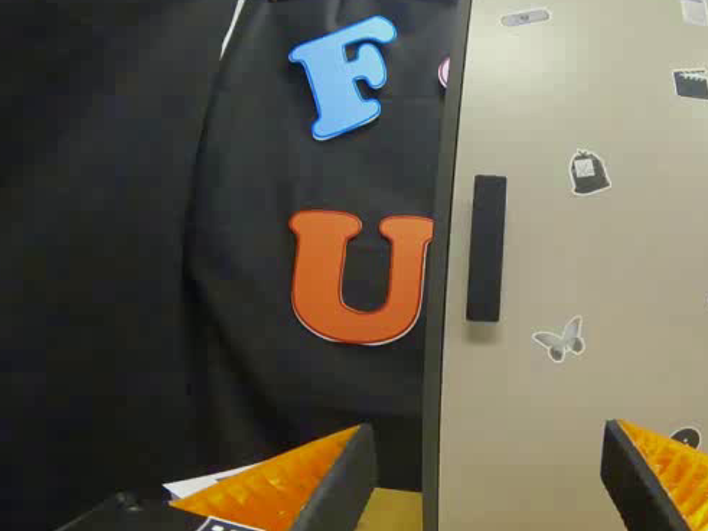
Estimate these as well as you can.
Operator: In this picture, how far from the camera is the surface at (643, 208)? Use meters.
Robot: 0.371
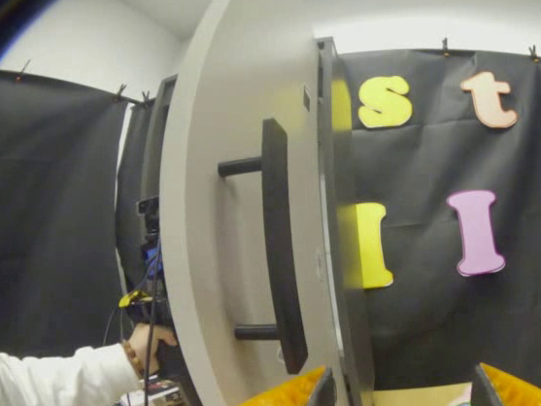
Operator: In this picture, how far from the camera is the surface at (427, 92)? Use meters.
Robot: 0.920
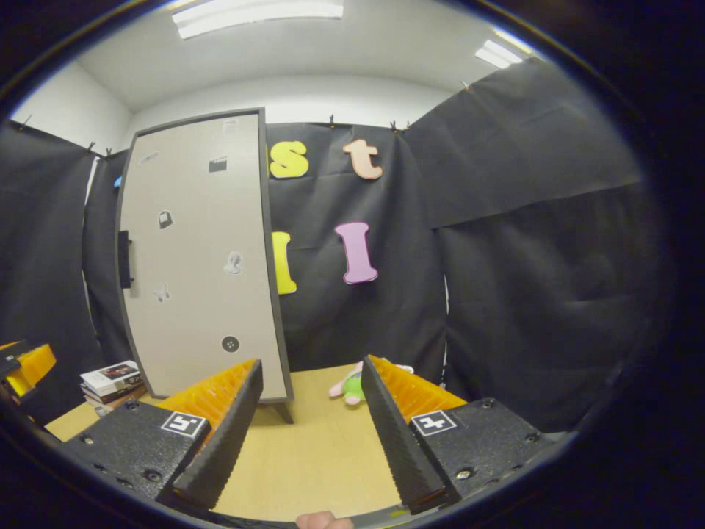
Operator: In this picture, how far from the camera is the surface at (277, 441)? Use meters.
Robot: 0.405
